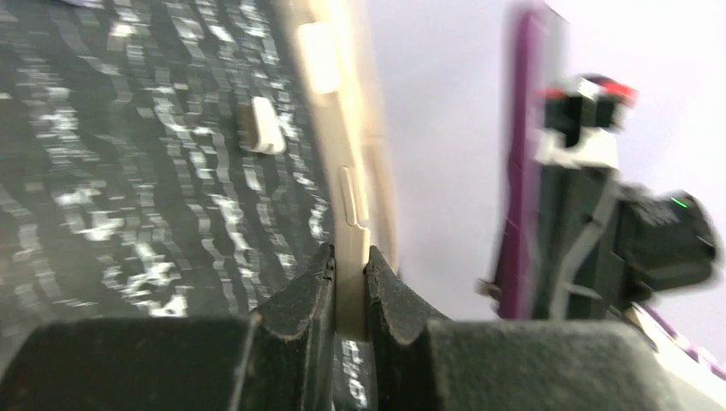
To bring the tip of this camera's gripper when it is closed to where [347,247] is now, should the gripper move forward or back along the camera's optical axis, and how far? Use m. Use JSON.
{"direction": "back", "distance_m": 0.033}

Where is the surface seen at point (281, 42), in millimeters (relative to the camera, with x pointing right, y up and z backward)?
(-118, 261, -577)

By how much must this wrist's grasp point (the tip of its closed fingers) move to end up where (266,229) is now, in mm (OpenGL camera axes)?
(-101, -6, -277)

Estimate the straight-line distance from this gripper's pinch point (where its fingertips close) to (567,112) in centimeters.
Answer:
18.3

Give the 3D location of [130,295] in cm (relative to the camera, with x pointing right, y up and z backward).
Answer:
(-16.8, -6.4, -27.2)

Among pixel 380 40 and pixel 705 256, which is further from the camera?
pixel 380 40

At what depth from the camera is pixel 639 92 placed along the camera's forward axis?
1.868 feet

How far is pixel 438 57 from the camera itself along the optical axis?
2.275 feet

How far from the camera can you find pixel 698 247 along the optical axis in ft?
0.853

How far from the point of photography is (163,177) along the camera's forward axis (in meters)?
0.325

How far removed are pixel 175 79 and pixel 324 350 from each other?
36.7 cm

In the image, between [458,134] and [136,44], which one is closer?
[136,44]

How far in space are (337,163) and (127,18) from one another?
0.342 meters

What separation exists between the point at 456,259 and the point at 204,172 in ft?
1.742

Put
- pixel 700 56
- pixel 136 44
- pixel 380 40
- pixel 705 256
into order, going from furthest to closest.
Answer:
pixel 380 40, pixel 700 56, pixel 136 44, pixel 705 256

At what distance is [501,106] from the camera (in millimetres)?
662

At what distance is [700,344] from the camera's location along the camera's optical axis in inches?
23.49

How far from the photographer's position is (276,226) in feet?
1.461

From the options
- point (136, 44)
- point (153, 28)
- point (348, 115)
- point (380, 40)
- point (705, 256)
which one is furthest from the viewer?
point (380, 40)

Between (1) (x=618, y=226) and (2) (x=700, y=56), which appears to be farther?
(2) (x=700, y=56)

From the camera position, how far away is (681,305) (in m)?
0.597

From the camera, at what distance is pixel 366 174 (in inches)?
4.54

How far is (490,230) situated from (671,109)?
13.02 inches

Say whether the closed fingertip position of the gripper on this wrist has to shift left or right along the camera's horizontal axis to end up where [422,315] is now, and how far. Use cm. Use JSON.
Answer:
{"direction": "right", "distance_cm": 1.7}

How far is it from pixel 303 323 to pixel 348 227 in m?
0.046

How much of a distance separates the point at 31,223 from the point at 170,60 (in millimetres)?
210

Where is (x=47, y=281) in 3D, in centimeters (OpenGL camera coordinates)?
(-19.4, -4.5, -23.0)
